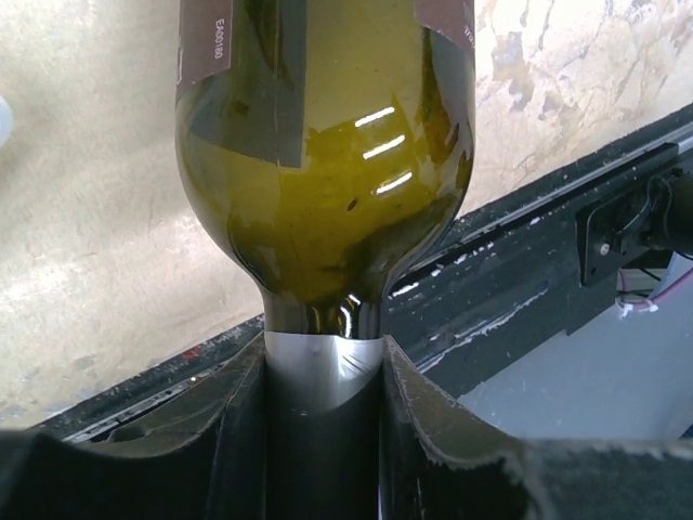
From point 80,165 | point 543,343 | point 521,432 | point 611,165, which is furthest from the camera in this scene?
point 521,432

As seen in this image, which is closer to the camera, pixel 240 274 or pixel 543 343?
pixel 240 274

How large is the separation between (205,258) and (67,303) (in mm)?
59

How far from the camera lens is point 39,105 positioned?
16.9 cm

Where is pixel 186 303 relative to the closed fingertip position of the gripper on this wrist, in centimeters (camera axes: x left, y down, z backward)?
(7.1, -0.4, -7.6)

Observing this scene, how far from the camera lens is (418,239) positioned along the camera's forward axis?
10.5cm

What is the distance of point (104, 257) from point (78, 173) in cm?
3.6

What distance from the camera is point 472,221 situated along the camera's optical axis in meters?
0.301

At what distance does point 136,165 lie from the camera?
192mm

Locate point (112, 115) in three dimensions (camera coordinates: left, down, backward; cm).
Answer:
(9.1, -5.6, -18.1)

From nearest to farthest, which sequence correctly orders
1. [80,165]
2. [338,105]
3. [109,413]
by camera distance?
[338,105] < [80,165] < [109,413]

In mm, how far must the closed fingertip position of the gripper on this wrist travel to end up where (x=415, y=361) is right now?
174

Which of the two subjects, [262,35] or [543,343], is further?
[543,343]

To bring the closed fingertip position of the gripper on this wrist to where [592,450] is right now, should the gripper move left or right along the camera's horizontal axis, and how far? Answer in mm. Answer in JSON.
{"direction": "right", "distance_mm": 23}

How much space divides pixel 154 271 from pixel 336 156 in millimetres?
148

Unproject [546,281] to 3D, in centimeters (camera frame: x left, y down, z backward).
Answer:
(-15.3, 1.6, -35.5)

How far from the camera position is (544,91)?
11.55 inches

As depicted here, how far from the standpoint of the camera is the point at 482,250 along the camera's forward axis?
0.311 meters

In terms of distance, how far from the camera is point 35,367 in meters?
0.200

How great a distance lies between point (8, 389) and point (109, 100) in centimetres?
12.8

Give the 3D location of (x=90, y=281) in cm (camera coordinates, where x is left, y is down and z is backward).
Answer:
(10.9, 0.9, -19.9)

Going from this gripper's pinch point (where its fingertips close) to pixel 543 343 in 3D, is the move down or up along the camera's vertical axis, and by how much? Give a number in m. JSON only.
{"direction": "down", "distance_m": 0.044}

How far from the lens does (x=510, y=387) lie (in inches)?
14.88

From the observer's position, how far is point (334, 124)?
91 millimetres

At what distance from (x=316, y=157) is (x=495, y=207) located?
240 millimetres

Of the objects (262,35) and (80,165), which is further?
(80,165)
